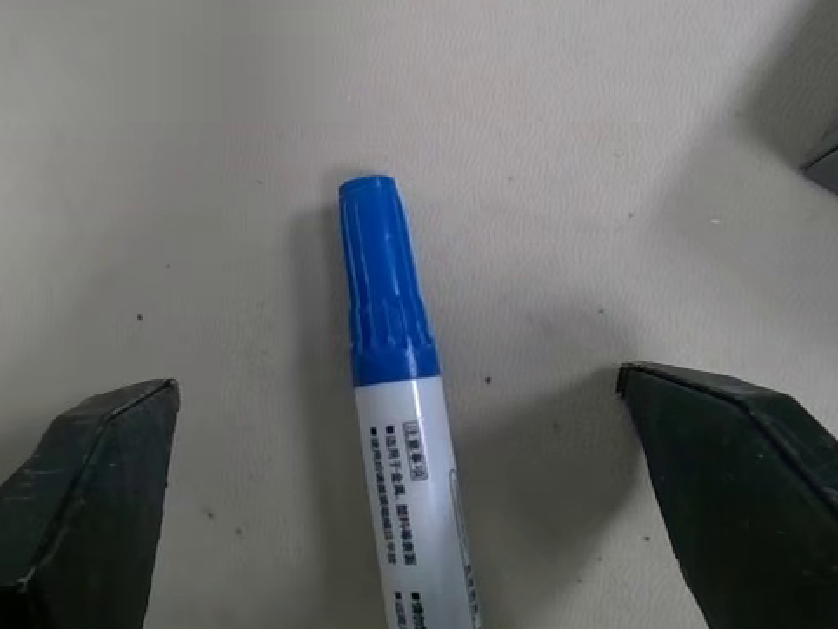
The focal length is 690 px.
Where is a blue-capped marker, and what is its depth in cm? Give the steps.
Pixel: (405, 473)
Endpoints: (363, 463), (453, 451)
Apparent span = √((453 − 363)² + (463 − 451)²) = 91 px
True span ≈ 1.3 cm
Distance = focal length × true span ÷ apparent span = 690 × 1.3 ÷ 91 = 9.9 cm
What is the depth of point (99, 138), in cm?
12.9
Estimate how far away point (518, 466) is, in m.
0.106
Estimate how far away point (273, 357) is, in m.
0.116
